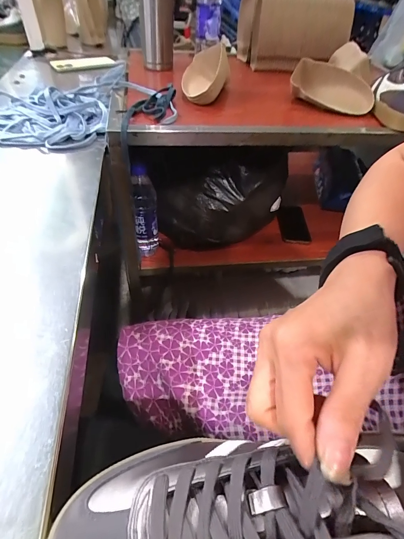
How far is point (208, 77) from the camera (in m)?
0.604
